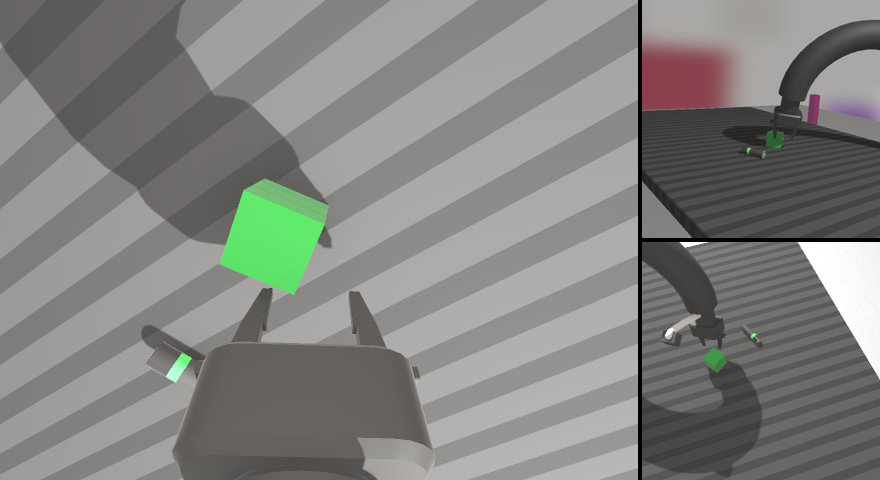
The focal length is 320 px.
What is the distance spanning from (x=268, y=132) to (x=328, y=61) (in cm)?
4.9

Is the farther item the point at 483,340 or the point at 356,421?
the point at 483,340

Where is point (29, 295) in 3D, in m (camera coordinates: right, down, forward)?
(-0.210, 0.040, 0.228)

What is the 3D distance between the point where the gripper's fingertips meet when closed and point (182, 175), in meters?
0.10

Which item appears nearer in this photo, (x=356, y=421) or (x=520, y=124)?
(x=356, y=421)

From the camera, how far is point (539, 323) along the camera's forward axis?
0.20 meters

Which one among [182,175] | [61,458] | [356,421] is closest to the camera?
[356,421]

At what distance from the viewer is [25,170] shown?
0.650ft

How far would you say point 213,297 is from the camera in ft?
0.71

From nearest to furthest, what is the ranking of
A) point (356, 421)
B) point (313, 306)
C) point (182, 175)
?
point (356, 421) → point (182, 175) → point (313, 306)

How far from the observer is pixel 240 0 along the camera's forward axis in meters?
0.16

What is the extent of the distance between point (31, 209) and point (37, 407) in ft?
0.58

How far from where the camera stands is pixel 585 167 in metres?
0.17

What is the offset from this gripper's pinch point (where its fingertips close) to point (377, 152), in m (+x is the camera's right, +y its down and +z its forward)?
(0.037, -0.079, 0.001)

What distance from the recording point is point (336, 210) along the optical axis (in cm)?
19.0

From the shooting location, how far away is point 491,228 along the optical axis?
186 mm

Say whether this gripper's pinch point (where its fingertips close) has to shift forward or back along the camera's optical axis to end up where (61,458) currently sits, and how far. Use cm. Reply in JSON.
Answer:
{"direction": "forward", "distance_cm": 10.5}

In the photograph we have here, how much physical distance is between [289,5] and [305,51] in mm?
22

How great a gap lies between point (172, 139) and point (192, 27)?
5.9cm

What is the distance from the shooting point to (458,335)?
210mm

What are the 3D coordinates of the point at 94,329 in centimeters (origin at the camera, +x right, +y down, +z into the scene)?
(-16.5, 6.6, 23.3)

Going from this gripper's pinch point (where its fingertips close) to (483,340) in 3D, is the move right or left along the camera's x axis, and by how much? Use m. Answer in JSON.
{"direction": "right", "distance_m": 0.114}

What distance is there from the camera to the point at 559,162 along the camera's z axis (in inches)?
6.74

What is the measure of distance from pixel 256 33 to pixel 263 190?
0.08 metres

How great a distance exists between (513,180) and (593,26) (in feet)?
0.25

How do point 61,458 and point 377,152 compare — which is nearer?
point 377,152

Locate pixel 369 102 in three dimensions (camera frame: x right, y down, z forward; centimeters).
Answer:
(2.7, -7.4, 17.0)
